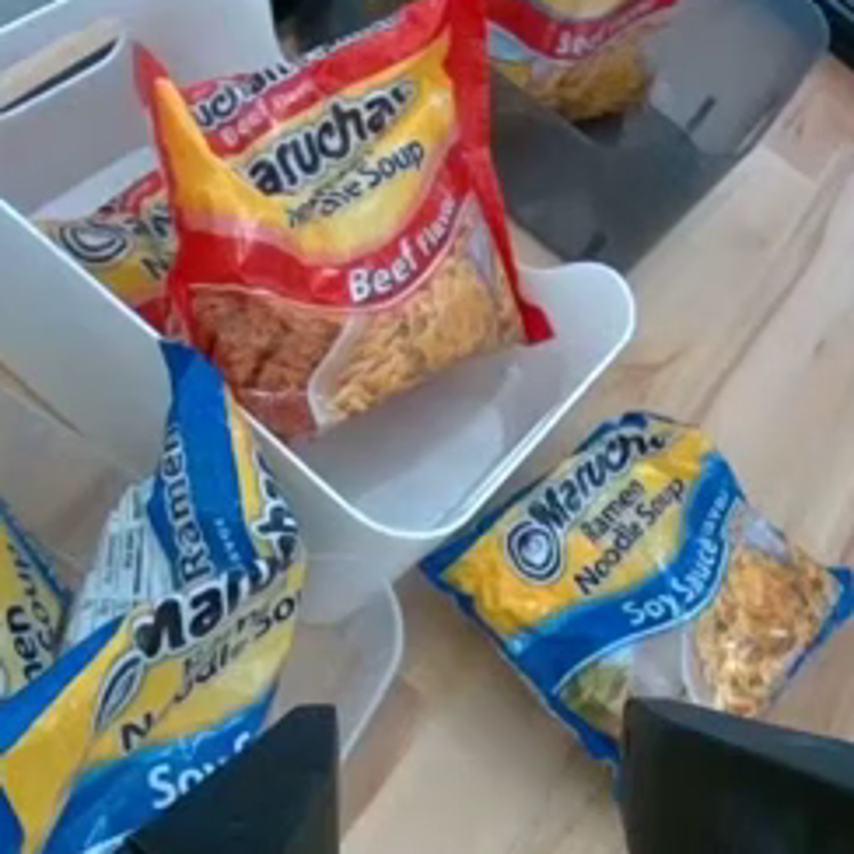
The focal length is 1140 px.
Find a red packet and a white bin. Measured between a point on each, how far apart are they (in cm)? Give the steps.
Red packet: at (334, 218), depth ~ 32.4 cm
White bin: at (33, 113), depth ~ 35.4 cm
Offset in the image plane ~ 10.4 cm
Depth offset = 35.4 - 32.4 = 3.0 cm
Distance = sqrt(offset in the image plane**2 + depth offset**2) = sqrt(10.4**2 + 3.0**2) = 10.8 cm
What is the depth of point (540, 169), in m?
0.467
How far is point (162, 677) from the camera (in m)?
0.235
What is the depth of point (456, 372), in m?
0.409
